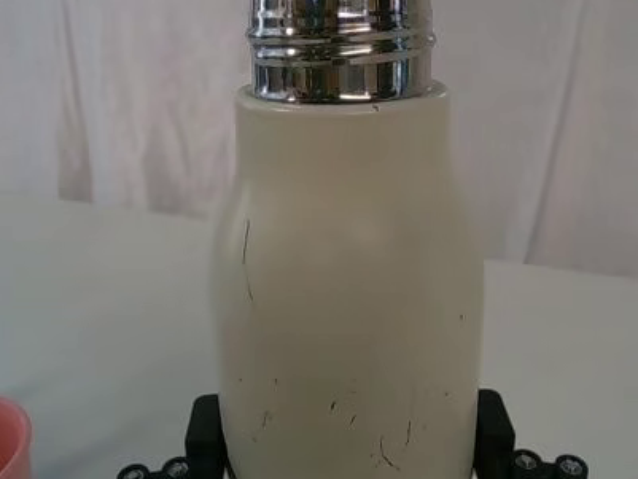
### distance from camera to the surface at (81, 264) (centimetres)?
55.7 centimetres.

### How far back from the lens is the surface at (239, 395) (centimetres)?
14.8 centimetres.

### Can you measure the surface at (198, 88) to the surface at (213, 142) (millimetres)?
60 millimetres.

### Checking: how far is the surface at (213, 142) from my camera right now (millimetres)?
678 millimetres.

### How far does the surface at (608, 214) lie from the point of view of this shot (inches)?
21.0 inches.

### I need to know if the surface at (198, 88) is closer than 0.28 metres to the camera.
No.

